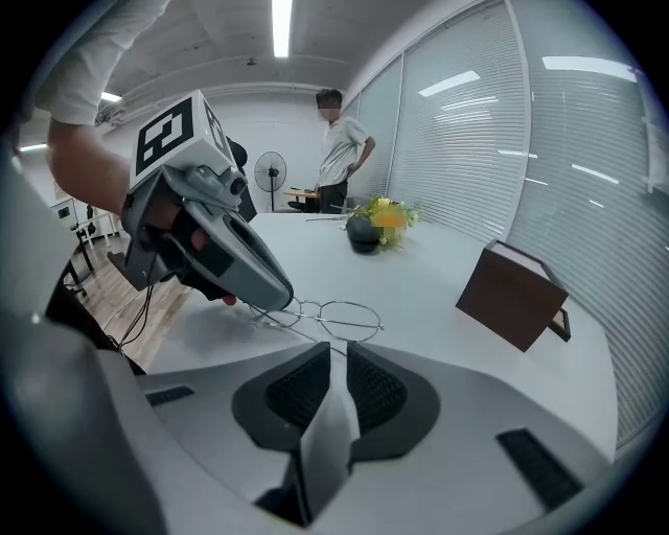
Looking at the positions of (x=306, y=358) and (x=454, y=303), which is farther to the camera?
(x=454, y=303)

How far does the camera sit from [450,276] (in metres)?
0.291

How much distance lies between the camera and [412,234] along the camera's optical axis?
54.2 centimetres

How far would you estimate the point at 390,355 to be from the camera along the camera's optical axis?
0.082m

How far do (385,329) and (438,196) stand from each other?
1045 millimetres

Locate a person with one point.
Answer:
[340,157]

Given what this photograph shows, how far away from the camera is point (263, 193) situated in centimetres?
300.1

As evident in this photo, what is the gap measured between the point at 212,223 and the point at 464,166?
1.100 metres

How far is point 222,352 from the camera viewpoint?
118mm

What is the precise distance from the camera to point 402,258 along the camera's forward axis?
346 millimetres

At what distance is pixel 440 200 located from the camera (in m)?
0.856

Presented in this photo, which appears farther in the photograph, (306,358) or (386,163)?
(386,163)

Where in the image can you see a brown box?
(511, 295)

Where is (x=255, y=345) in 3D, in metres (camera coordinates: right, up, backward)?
(-0.080, -0.077, -0.134)

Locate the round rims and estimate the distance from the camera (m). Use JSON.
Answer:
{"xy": [338, 312], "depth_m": 0.186}

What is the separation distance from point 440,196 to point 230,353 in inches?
45.87

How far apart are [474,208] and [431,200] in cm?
32.3

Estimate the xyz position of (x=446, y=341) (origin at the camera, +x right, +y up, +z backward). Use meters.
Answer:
(0.126, -0.088, -0.154)

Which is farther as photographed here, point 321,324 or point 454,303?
point 454,303

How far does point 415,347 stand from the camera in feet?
0.484
